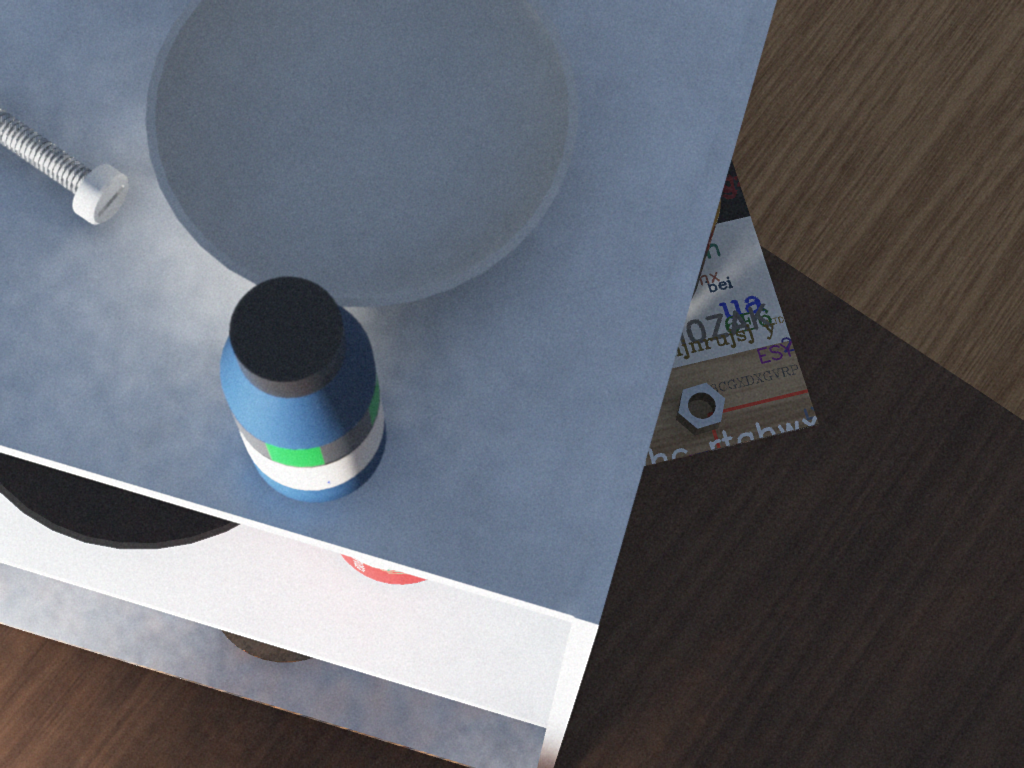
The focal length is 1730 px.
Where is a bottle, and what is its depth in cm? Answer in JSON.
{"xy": [303, 390], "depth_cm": 46.0}
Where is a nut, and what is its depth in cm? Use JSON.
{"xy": [706, 396], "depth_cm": 103.5}
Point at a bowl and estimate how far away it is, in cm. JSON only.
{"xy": [362, 137], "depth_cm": 57.6}
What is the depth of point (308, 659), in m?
0.98
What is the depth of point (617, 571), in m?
1.01
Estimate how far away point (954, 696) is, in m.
0.99
